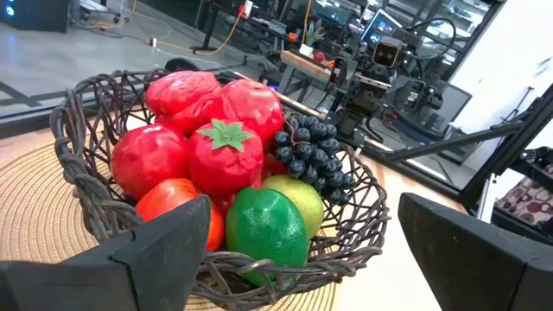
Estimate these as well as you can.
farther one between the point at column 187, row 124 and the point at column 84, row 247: the point at column 187, row 124
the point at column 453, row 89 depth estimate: 337 cm
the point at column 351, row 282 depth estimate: 33 cm
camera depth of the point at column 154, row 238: 7 cm
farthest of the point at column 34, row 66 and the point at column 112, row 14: the point at column 112, row 14
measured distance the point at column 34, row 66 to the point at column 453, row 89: 418 cm
